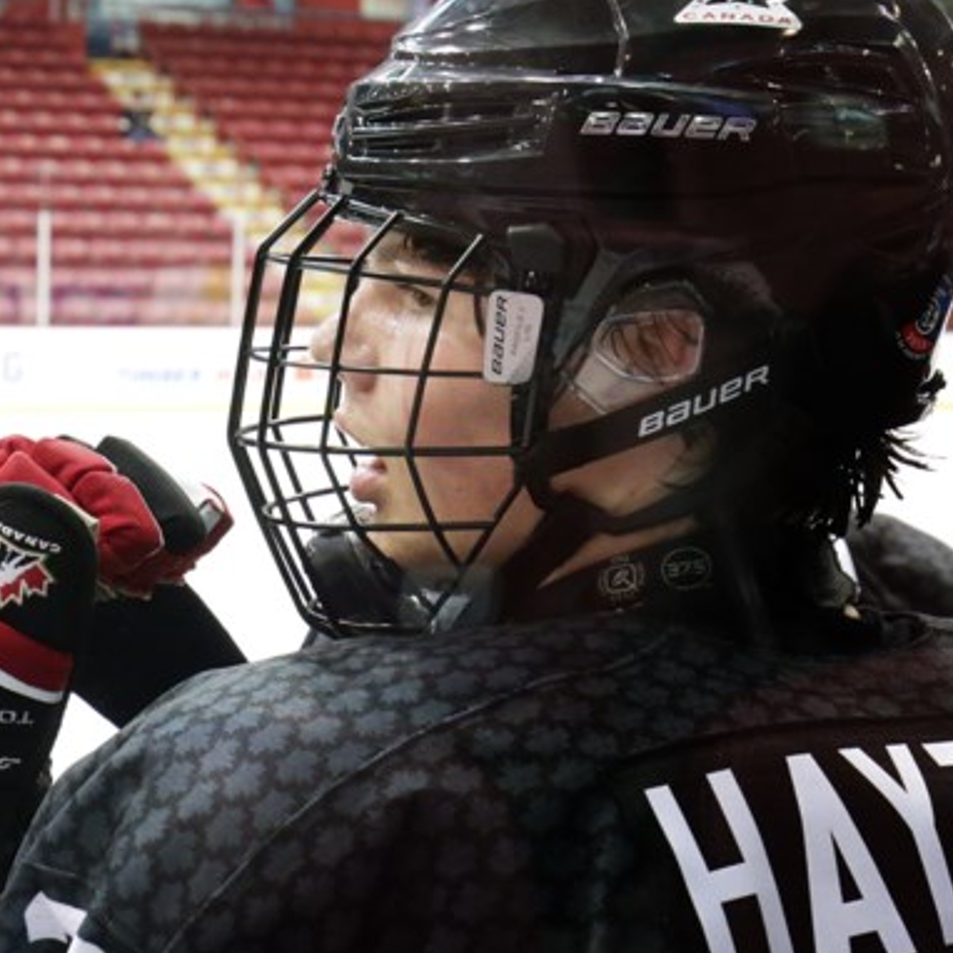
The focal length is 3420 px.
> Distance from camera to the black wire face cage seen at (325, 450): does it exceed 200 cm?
nope
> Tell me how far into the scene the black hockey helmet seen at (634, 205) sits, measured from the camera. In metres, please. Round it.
1.38
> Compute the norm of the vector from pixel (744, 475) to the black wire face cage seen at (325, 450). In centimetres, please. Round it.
17
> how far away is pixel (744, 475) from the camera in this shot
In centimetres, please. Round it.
139
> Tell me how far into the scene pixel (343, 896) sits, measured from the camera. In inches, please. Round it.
53
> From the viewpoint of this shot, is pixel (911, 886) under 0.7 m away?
nope
